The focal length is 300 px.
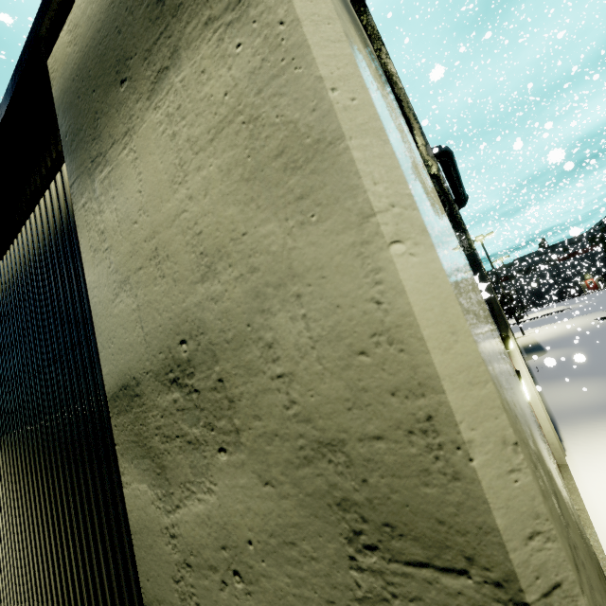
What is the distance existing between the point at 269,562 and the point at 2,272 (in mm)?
2682

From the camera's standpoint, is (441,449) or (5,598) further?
(5,598)

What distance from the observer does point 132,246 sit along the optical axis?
31.7 inches

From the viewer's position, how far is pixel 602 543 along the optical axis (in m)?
4.14

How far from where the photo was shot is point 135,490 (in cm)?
80

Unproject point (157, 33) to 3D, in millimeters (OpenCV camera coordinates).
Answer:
(-354, -657, 739)

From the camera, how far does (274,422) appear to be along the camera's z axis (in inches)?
21.5

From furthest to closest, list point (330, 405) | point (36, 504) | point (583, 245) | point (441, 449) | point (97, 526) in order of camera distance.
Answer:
point (583, 245)
point (36, 504)
point (97, 526)
point (330, 405)
point (441, 449)

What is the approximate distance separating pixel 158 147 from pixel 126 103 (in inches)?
8.6

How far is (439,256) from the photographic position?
0.46 m

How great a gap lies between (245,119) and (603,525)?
6.94 m

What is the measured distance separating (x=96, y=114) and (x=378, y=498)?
4.01 feet

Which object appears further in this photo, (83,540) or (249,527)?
(83,540)

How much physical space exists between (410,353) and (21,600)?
3088 millimetres

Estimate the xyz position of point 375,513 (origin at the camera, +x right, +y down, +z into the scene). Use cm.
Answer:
(11, 31, 45)

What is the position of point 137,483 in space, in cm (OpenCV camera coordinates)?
(-43, 47, 80)

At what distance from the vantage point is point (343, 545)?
0.47 metres

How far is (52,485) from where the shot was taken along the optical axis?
166 cm

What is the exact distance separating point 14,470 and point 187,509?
7.24 ft

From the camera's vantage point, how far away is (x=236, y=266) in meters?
0.60

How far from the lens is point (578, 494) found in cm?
541

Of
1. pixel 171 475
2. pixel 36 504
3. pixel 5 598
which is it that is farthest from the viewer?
pixel 5 598

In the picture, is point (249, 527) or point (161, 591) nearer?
point (249, 527)
